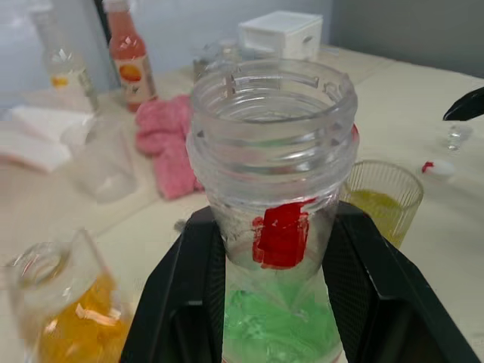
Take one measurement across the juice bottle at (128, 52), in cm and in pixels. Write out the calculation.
Actual size ≈ 5.9 cm
Opposite edges: (113, 57), (145, 47)
Size in pixels = √((145 - 113)² + (57 - 47)²) = 34 px
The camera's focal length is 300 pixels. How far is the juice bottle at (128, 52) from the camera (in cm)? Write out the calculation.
Distance from the camera = focal length × actual size / size in pixels = 300 × 5.9 / 34 = 52.1 cm
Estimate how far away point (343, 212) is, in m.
0.08
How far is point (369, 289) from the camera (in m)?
0.06
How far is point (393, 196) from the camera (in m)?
0.29
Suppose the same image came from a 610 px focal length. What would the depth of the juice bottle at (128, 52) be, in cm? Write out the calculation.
Distance from the camera = focal length × actual size / size in pixels = 610 × 5.9 / 34 = 105.9 cm
